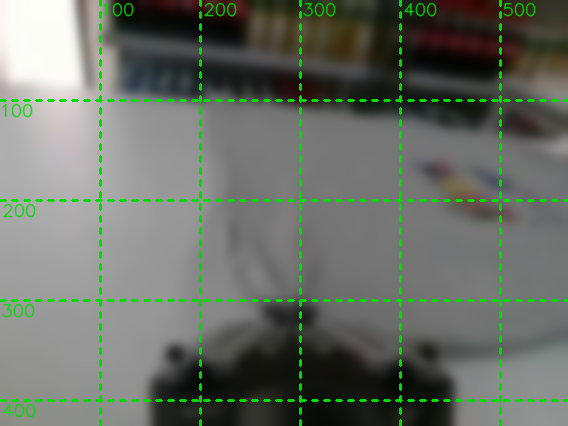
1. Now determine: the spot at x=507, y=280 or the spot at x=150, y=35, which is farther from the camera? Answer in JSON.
{"estimate": "spot at x=150, y=35"}
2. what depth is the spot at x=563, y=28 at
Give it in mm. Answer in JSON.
{"estimate_mm": 1656}
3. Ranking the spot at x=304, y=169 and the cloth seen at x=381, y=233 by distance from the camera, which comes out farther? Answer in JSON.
{"estimate": "spot at x=304, y=169"}
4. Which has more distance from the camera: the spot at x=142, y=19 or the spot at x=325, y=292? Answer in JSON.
{"estimate": "spot at x=142, y=19"}
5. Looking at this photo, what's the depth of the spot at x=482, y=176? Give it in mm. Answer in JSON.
{"estimate_mm": 504}
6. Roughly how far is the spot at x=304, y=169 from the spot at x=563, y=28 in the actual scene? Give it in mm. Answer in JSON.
{"estimate_mm": 1821}
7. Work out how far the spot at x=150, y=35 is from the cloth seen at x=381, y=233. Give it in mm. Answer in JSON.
{"estimate_mm": 1135}
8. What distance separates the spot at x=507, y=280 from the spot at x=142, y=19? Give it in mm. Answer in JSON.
{"estimate_mm": 1268}
